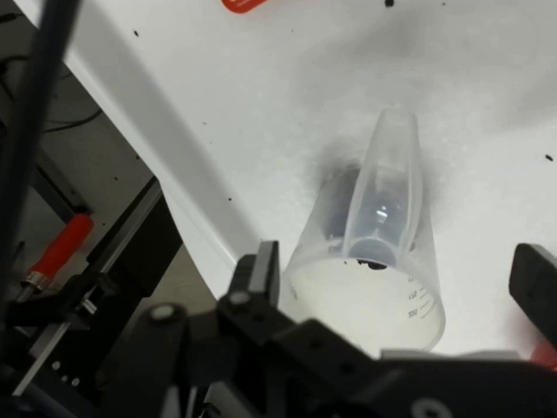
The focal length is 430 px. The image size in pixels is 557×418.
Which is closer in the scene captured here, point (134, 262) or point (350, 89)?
point (350, 89)

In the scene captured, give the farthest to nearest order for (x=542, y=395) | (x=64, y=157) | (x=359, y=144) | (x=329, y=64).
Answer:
(x=64, y=157)
(x=359, y=144)
(x=329, y=64)
(x=542, y=395)

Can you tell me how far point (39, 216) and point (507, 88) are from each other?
5.085ft

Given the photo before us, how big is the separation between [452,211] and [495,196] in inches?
1.00

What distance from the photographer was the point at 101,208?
1425mm

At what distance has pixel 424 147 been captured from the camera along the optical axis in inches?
9.02

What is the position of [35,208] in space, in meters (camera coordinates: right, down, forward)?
(-0.780, -0.003, 1.443)

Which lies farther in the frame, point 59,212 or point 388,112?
point 59,212

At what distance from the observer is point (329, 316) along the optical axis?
0.774 feet

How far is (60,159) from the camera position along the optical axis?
52.53 inches

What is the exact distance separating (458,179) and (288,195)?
0.341ft

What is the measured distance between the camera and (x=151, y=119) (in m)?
0.25

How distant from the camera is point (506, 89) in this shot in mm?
200

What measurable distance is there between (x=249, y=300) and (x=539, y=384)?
0.07m

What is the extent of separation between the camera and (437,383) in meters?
0.08

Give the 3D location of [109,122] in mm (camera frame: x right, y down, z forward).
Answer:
(-459, -236, 1207)

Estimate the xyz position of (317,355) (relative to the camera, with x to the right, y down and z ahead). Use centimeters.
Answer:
(0.8, 3.0, 8.7)

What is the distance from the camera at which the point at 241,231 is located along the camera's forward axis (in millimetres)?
295

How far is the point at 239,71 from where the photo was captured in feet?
0.76

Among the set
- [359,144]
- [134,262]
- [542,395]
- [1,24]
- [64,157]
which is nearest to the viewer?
[542,395]

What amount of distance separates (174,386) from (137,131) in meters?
0.19

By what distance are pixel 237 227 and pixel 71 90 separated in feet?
3.49

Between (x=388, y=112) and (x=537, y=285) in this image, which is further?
(x=388, y=112)
